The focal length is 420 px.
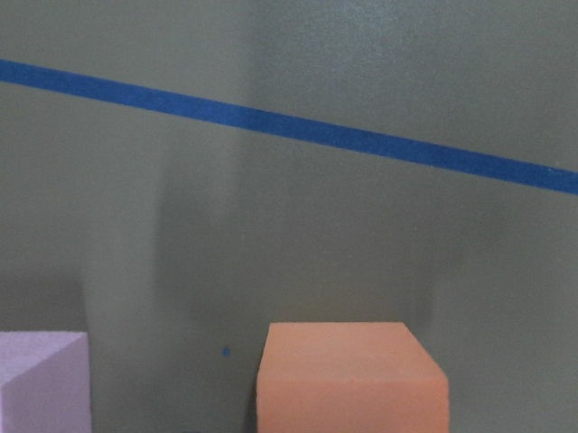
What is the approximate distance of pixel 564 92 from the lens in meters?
0.19

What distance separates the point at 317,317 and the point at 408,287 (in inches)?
1.78

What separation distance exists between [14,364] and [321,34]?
18.7cm

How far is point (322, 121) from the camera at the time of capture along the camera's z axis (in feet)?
0.63

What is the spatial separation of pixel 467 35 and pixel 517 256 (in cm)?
10.4

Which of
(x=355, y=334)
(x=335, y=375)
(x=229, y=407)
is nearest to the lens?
(x=335, y=375)

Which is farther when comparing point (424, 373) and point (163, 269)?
point (163, 269)

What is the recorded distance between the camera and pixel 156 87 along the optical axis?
19.4 cm

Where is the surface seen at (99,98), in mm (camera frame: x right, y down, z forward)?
(-89, -54, 195)

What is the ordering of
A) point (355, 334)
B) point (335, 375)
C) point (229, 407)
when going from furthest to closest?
point (229, 407) > point (355, 334) > point (335, 375)

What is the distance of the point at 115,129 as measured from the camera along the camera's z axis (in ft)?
0.64

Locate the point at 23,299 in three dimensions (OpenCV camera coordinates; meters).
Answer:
(-0.129, 0.041, 0.201)

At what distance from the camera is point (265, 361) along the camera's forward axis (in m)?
0.15

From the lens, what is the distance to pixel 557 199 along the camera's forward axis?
19.1 centimetres

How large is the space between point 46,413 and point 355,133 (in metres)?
0.17

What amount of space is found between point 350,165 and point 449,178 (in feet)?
0.15

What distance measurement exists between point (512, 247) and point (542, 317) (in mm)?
36

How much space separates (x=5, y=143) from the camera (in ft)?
0.65

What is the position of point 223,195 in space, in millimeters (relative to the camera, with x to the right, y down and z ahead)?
(-31, -9, 195)

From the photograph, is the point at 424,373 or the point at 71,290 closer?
the point at 424,373

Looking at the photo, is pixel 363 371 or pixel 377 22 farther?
pixel 377 22

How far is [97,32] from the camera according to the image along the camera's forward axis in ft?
0.63

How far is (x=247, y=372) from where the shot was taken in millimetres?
200
